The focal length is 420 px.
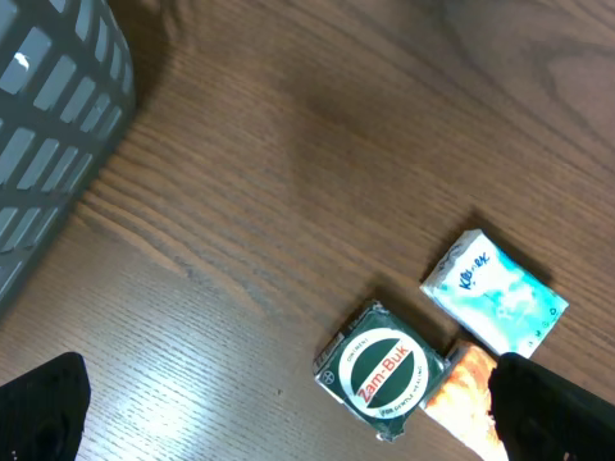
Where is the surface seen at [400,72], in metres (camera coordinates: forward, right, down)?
(0.296, 0.065, -0.111)

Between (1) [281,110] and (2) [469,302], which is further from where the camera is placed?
(1) [281,110]

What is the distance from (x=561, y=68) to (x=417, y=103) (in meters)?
0.108

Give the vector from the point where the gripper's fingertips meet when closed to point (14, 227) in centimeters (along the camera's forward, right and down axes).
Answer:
(11.3, -14.7, -3.6)

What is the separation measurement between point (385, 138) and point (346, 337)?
13.8cm

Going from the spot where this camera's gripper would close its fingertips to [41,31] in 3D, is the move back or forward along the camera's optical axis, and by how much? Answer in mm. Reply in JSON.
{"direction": "forward", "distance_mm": 46}

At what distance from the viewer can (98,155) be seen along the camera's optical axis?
0.851 feet

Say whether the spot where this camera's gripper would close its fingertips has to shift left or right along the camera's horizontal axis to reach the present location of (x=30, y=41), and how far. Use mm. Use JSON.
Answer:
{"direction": "left", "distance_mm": 90}

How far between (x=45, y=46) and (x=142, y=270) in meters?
0.163

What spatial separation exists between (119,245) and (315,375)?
6.30 inches

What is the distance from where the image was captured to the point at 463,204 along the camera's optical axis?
0.296 m

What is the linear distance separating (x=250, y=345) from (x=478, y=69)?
251 mm

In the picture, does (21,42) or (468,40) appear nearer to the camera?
(21,42)

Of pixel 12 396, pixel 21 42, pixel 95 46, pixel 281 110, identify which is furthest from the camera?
pixel 281 110

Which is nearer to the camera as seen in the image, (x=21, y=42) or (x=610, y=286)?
(x=21, y=42)

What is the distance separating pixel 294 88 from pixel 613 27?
9.20 inches

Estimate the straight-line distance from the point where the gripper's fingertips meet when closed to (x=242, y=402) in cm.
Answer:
20.8

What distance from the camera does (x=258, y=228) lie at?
285 millimetres

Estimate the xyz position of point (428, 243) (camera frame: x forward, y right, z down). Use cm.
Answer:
(29.4, 8.4, 0.9)

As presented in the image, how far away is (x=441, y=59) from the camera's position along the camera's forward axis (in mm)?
298

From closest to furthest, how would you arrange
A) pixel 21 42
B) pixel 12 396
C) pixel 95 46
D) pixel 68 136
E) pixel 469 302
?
pixel 12 396 → pixel 21 42 → pixel 95 46 → pixel 68 136 → pixel 469 302

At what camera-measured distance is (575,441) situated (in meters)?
0.067

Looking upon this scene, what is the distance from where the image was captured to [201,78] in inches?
11.24

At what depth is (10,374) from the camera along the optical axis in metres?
0.270

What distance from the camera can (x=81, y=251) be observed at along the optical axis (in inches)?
10.86

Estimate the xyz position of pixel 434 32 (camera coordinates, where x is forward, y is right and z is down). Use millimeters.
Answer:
(298, 90, -140)

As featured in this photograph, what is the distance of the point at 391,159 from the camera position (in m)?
0.293
